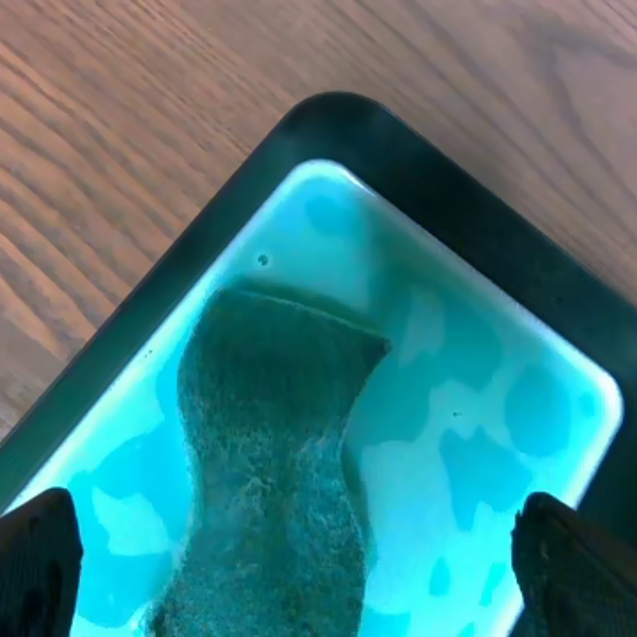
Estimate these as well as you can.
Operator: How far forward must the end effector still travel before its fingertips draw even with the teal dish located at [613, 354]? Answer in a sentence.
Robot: Moving straight along its axis, the tool tip reaches the level of the teal dish located at [613, 354] after 124mm.
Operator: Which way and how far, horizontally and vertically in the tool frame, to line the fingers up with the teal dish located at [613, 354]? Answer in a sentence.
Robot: The sideways and vertical offset from the gripper's axis to the teal dish located at [613, 354] is 124mm right and 38mm down.
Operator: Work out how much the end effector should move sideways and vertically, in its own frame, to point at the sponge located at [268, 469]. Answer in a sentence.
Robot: In the tool frame, pointing the fingers straight at the sponge located at [268, 469] calls for a shift of 9mm left and 48mm down.
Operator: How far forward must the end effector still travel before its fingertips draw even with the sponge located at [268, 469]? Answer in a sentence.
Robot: Moving straight along its axis, the tool tip reaches the level of the sponge located at [268, 469] after 69mm.
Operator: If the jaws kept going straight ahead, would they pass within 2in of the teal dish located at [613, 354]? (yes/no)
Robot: no
